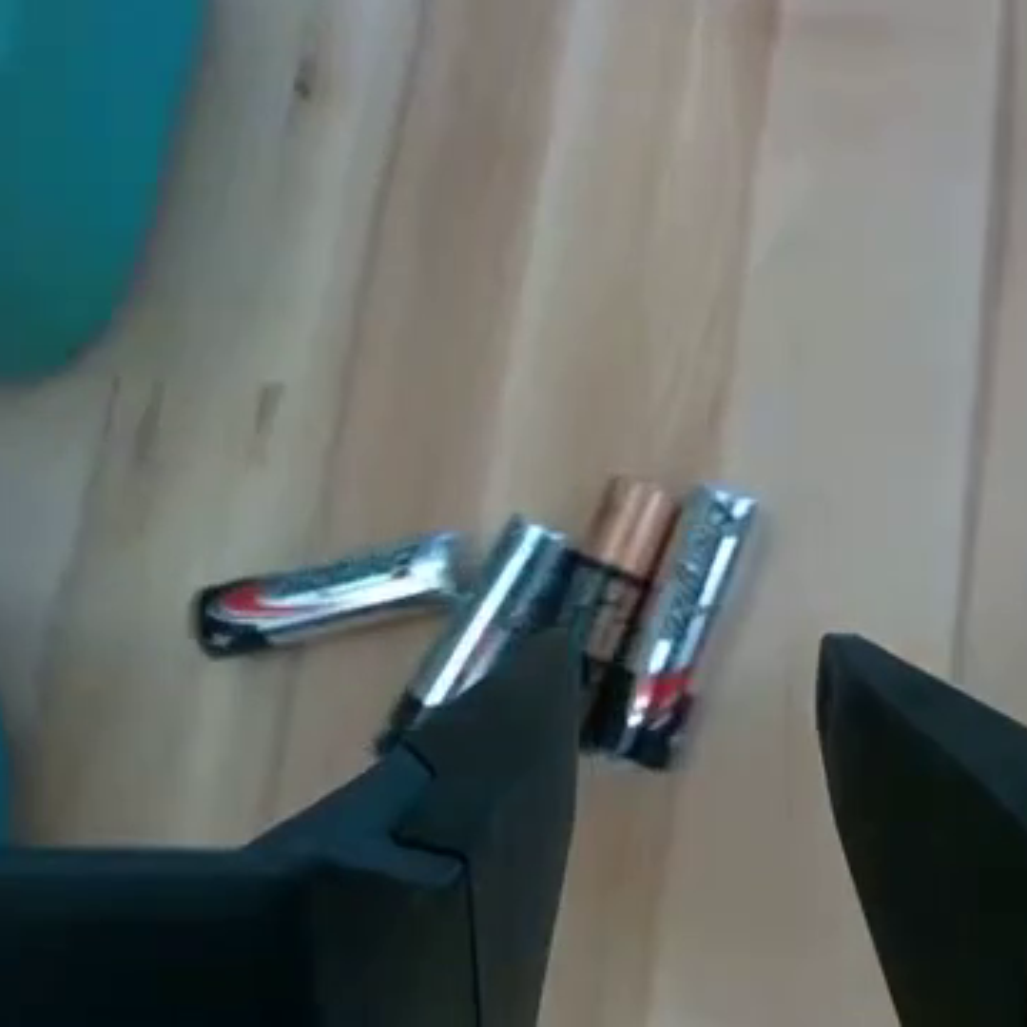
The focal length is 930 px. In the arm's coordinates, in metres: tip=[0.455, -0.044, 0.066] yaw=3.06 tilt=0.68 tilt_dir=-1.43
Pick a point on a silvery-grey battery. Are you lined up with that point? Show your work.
Silvery-grey battery: pixel (266, 611)
Spot straight below the gripper: (737, 728)
Offset right in the picture: about -0.082 m
Offset up in the picture: about 0.020 m
Picture right, in the arm's axes = (cos(yaw), sin(yaw)) = (cos(3.06), sin(3.06)) = (-0.997, 0.082)
Picture up, in the arm's axes = (-sin(yaw), cos(yaw)) = (-0.082, -0.997)
Move = offset right * picture right + offset up * picture up = -0.082 * (-0.997, 0.082) + 0.020 * (-0.082, -0.997) = (0.080, -0.027) m
Goal = tip + move = (0.455, -0.044) + (0.080, -0.027) = (0.535, -0.071) m
Length of the move = sqrt(0.080^2 + (-0.027)^2) = 0.084 m
Lined up (within 0.02 m)? 0.084 >= 0.02, so no
